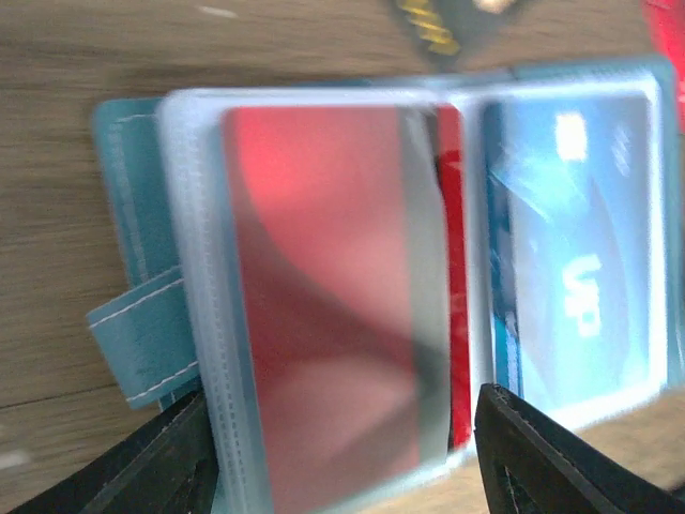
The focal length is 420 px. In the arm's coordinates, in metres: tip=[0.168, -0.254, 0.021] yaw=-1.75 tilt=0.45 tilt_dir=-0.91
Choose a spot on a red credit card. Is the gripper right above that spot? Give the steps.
Red credit card: pixel (667, 29)
Where the gripper would land: (349, 413)
Gap right in the picture: about 0.108 m
Gap up in the picture: about 0.101 m
Picture right, in the arm's axes = (cos(yaw), sin(yaw)) = (cos(-1.75), sin(-1.75)) = (-0.178, -0.984)
Picture up, in the arm's axes = (-sin(yaw), cos(yaw)) = (0.984, -0.178)
Move = gap right * picture right + gap up * picture up = 0.108 * (-0.178, -0.984) + 0.101 * (0.984, -0.178) = (0.080, -0.124) m
New position = tip + move = (0.168, -0.254) + (0.080, -0.124) = (0.248, -0.378) m
Length of the move = sqrt(0.080^2 + (-0.124)^2) = 0.148 m
Lined up (within 0.02 m)? 0.148 >= 0.02, so no
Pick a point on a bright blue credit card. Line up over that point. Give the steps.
Bright blue credit card: pixel (569, 157)
Where the gripper would land: (349, 413)
Gap right in the picture: about 0.061 m
Gap up in the picture: about 0.060 m
Picture right, in the arm's axes = (cos(yaw), sin(yaw)) = (cos(-1.75), sin(-1.75)) = (-0.178, -0.984)
Picture up, in the arm's axes = (-sin(yaw), cos(yaw)) = (0.984, -0.178)
Move = gap right * picture right + gap up * picture up = 0.061 * (-0.178, -0.984) + 0.060 * (0.984, -0.178) = (0.048, -0.071) m
New position = tip + move = (0.168, -0.254) + (0.048, -0.071) = (0.216, -0.325) m
Length of the move = sqrt(0.048^2 + (-0.071)^2) = 0.086 m
Already lined up (within 0.02 m)? 0.086 >= 0.02, so no
